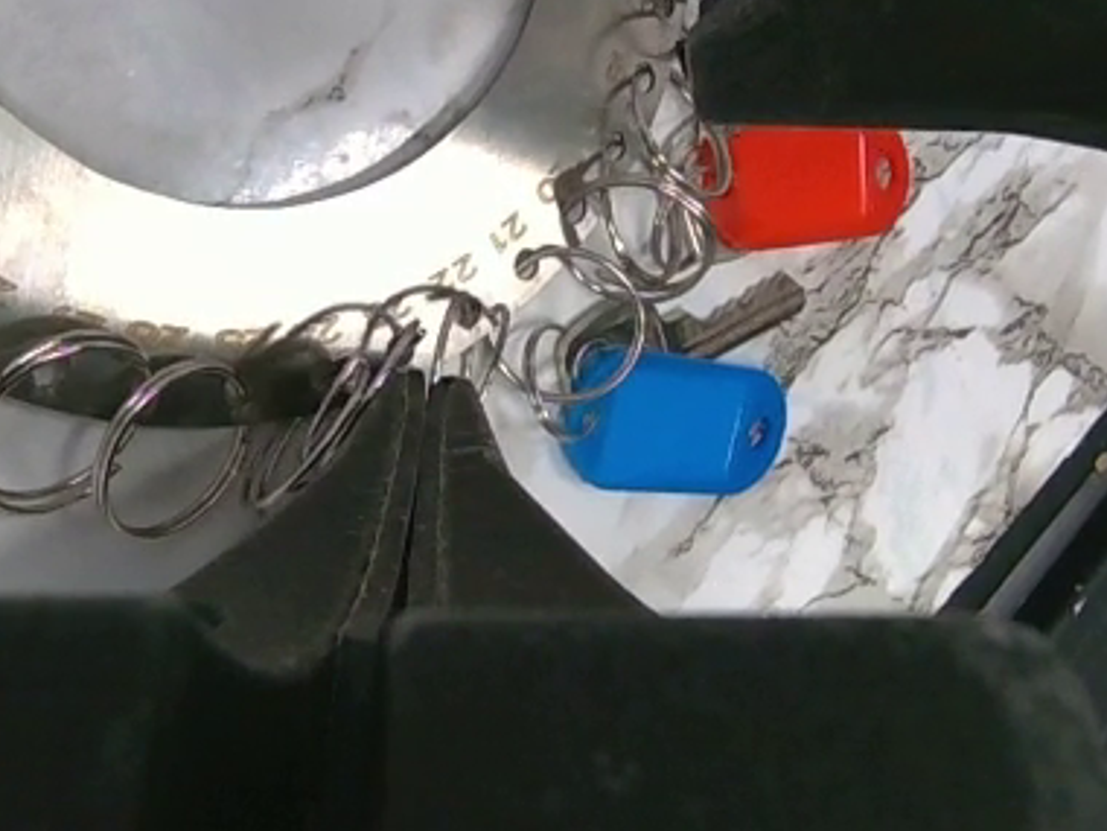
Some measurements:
Suppose a robot drags the red key at (799, 182) a little to the left. Relative to the image, is that toward the centre or away from the centre? -> toward the centre
To tow the red key at (799, 182) toward the nearer side edge of the picture, do you pull it left? -> no
If the robot collected items in top-down order as shown in the photo, which of the red key at (799, 182) or the blue key at (671, 418) would be collected later? -> the blue key
